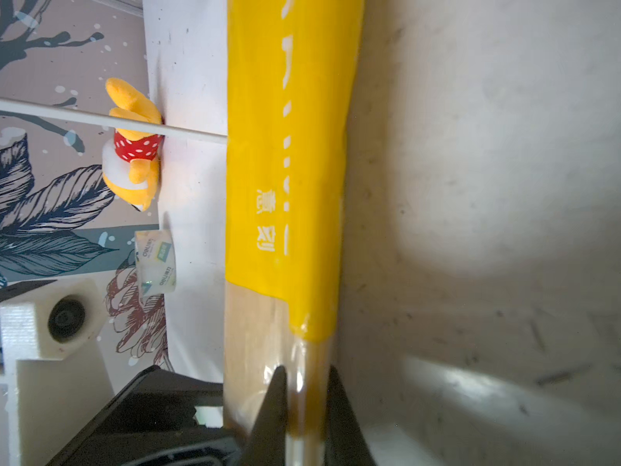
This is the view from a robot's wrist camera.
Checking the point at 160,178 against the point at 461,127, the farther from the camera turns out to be the point at 160,178.
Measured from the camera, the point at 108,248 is 21 in away.
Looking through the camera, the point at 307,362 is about 3 in away.
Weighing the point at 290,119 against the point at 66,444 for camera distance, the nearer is the point at 290,119.
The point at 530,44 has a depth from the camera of 2 in.
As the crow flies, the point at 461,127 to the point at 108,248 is 26 in.
